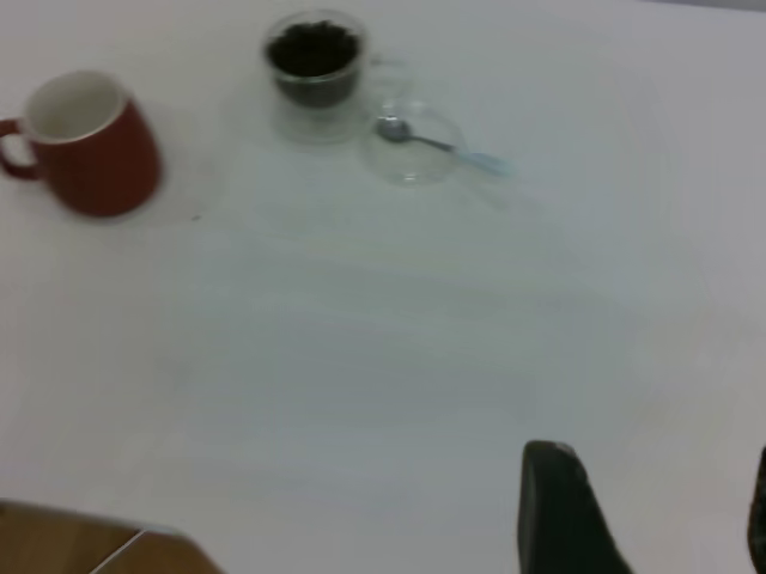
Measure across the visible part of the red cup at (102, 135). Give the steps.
Physical size ≈ 9.0 cm
Edges: (47, 183), (136, 107)
Apparent size = √((136 - 47)² + (183 - 107)²) = 117 px
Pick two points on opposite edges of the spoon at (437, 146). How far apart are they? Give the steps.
Physical size ≈ 12.3 cm
Edges: (376, 122), (507, 174)
Apparent size = √((507 - 376)² + (174 - 122)²) = 141 px
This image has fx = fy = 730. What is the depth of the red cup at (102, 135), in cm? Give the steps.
Distance = focal length × physical size / apparent size = 730 × 9.0 / 117 = 56.2 cm
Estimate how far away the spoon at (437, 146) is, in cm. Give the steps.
Distance = focal length × physical size / apparent size = 730 × 12.3 / 141 = 63.7 cm
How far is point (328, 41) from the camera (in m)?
0.587
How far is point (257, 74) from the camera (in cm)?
66.5
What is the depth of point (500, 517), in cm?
45.7
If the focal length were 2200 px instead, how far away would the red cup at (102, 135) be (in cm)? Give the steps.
Distance = focal length × physical size / apparent size = 2200 × 9.0 / 117 = 169.2 cm
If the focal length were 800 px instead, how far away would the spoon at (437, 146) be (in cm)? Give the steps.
Distance = focal length × physical size / apparent size = 800 × 12.3 / 141 = 69.8 cm
